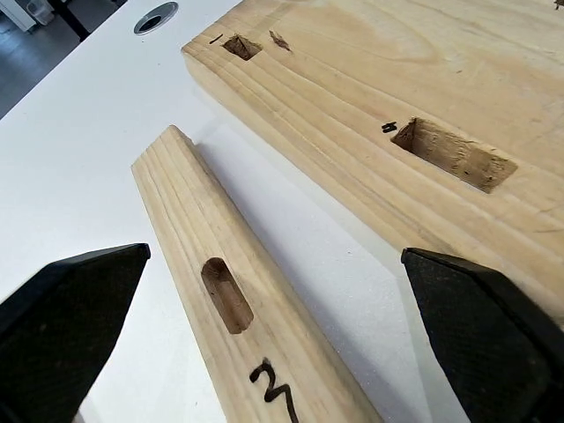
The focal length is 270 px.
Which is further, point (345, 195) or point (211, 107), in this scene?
point (211, 107)

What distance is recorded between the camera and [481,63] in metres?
0.111

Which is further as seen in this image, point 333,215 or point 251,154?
point 251,154

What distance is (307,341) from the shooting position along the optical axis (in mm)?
82

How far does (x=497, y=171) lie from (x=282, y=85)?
0.348 feet

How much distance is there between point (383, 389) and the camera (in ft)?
0.284

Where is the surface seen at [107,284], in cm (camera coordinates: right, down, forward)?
(-4.9, 1.5, 7.5)

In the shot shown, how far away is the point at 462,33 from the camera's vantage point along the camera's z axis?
120 millimetres

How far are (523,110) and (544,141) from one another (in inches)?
0.60

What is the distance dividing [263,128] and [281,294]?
96 millimetres

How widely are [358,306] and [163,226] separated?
9.3cm

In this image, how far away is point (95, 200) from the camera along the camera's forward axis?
0.181 m

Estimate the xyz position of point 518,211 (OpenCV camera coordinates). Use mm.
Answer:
(74, -6, 84)

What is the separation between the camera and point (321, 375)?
0.248ft

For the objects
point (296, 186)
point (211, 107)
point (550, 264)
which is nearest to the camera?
point (550, 264)

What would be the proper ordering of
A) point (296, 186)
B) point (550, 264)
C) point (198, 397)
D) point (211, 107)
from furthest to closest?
point (211, 107) > point (296, 186) > point (198, 397) > point (550, 264)

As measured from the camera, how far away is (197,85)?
0.682 feet

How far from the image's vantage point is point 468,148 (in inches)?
3.96

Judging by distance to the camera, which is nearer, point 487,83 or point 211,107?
point 487,83

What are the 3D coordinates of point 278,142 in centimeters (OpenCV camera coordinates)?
(-0.2, -4.6, 13.9)

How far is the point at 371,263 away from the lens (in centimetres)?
10.7

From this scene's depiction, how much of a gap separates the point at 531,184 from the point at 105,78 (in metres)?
0.344

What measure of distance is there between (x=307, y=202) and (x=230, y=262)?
49 millimetres
